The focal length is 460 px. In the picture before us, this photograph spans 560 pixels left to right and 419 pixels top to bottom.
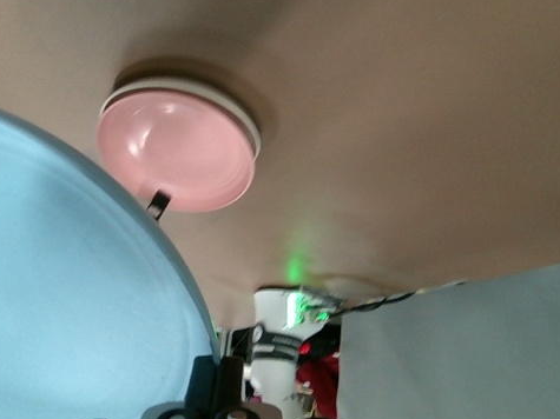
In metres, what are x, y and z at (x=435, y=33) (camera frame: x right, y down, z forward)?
(0.140, -0.159, 0.420)

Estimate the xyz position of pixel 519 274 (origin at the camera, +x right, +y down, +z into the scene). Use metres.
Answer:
(0.411, 0.113, 0.810)

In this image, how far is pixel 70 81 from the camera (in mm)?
519

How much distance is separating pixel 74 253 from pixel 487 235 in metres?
0.735

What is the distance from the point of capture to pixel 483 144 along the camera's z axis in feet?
1.819

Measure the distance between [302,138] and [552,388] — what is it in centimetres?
55.4

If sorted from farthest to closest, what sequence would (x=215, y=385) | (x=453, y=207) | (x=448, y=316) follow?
1. (x=448, y=316)
2. (x=453, y=207)
3. (x=215, y=385)

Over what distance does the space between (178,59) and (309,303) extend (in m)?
0.666

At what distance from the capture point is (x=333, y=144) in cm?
58.4

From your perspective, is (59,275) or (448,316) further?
(448,316)

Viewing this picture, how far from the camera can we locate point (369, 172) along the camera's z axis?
2.077ft

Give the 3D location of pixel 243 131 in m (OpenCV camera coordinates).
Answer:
(-0.041, -0.088, 0.510)

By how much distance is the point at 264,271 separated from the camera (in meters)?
1.025

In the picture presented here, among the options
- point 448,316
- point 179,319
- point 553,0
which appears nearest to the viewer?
point 179,319

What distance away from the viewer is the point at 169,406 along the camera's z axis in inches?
4.98

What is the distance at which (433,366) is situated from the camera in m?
0.875

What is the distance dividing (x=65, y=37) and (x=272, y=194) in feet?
1.200

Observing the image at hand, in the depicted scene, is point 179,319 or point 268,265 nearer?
point 179,319

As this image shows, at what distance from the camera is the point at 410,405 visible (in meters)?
0.887

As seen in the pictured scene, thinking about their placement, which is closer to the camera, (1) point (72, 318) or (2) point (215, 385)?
(2) point (215, 385)

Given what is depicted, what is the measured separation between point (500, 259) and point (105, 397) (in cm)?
81.1

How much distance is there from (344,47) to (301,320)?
0.678 metres

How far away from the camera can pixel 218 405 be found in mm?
125
